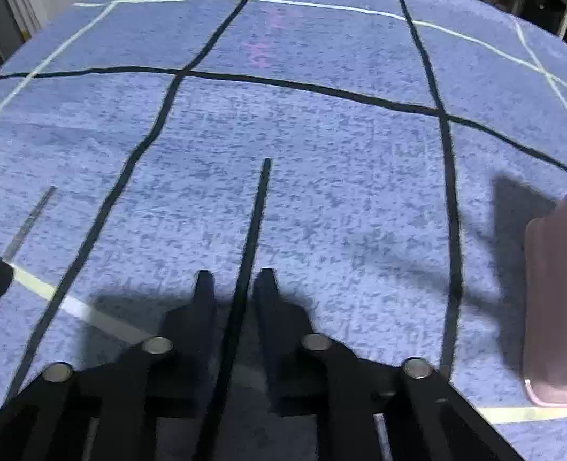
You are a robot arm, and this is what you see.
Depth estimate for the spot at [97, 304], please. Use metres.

0.120 metres

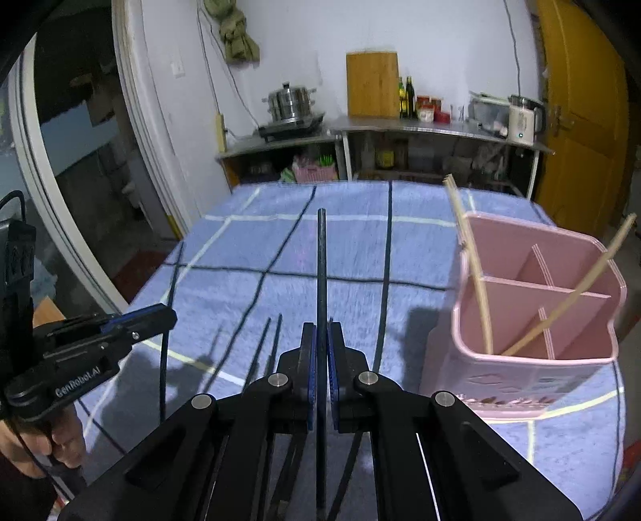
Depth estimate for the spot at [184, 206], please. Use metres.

1.167 metres

